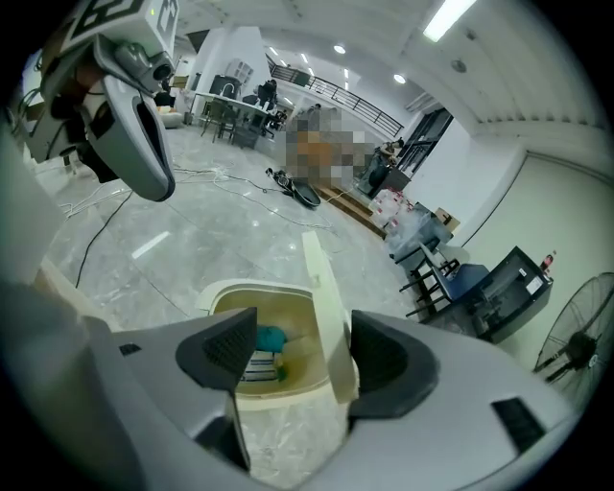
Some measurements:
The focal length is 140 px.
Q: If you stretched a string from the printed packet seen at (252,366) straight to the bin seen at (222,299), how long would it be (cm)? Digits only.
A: 30.8
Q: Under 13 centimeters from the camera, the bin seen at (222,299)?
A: No.
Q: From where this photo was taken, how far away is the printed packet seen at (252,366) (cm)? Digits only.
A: 35.1
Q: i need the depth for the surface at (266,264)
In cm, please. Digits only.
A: 81.7
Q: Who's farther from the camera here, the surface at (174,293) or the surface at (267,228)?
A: surface at (267,228)
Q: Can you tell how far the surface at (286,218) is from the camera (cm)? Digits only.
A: 127.0
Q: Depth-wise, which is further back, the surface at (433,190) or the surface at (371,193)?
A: surface at (371,193)
